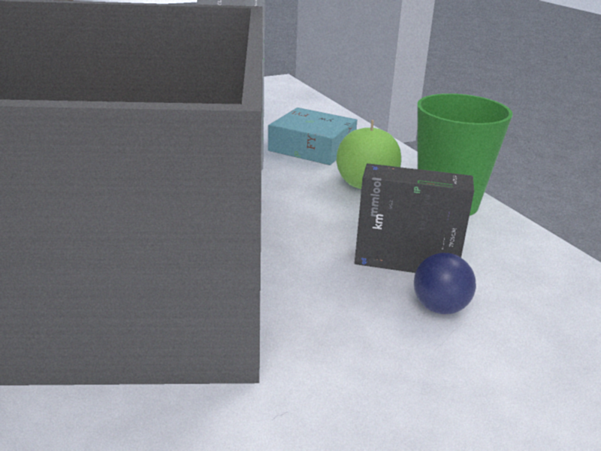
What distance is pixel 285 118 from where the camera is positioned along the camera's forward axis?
2.250 feet

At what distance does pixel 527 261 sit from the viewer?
503 mm

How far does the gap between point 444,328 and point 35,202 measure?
270 millimetres

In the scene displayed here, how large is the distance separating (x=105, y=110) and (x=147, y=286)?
0.10 metres

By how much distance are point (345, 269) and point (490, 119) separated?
20.8cm

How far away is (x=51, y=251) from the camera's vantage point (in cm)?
32.0

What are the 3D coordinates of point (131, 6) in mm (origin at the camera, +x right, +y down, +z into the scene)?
(-137, -177, 500)

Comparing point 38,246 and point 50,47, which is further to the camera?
point 50,47

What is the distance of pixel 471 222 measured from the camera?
558mm

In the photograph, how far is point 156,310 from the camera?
1.121ft

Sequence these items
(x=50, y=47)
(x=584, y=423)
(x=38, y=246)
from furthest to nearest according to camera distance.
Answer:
(x=50, y=47), (x=584, y=423), (x=38, y=246)

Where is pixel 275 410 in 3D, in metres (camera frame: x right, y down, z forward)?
(-0.014, 0.106, 0.354)

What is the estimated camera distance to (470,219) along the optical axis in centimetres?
56.2

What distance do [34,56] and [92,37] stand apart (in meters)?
0.05

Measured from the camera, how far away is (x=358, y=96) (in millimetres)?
2529

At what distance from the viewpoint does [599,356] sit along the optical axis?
0.41 metres

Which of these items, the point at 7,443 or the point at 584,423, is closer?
the point at 7,443

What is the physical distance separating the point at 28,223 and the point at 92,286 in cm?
4.7

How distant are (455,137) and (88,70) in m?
0.31

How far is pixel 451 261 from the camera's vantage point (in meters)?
0.42

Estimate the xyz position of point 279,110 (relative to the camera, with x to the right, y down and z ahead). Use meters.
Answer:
(-0.028, -0.148, 0.799)

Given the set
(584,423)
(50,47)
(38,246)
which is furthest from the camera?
(50,47)
